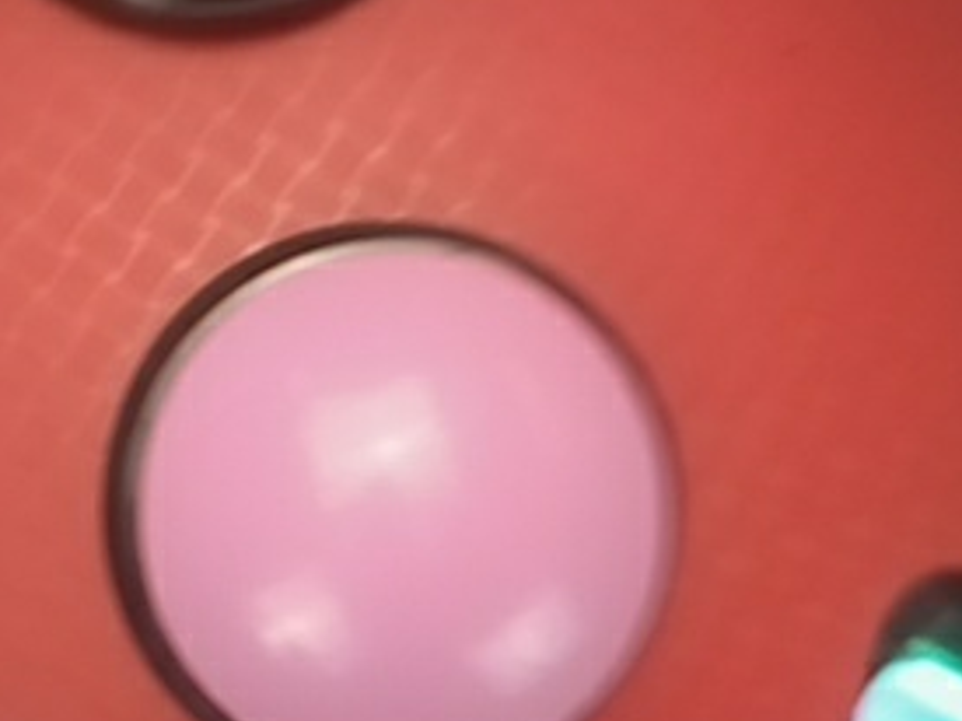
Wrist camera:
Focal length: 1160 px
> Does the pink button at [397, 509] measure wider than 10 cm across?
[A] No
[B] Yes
A
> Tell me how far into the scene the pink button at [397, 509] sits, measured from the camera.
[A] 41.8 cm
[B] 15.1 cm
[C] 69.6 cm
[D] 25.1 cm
B
